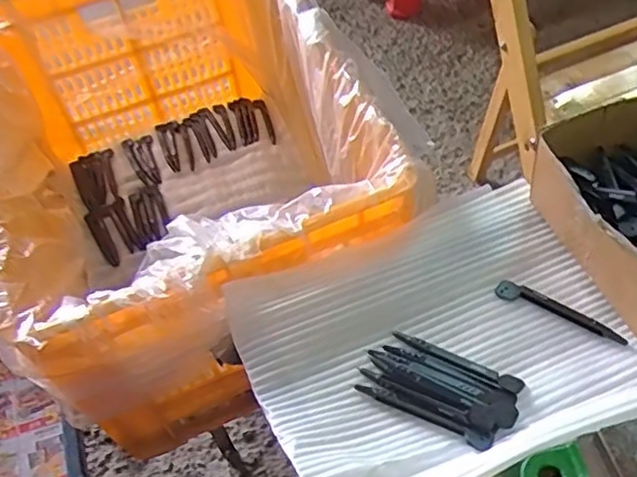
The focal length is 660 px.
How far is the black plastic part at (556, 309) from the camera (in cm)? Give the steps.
Opposite edges: (494, 289), (627, 339)
Real size: about 10.4 cm
Size in the image = sqrt((627 - 494)^2 + (339 - 289)^2) = 142 px
Distance from the camera = focal length * real size / size in the image = 660 * 10.4 / 142 = 48.3 cm
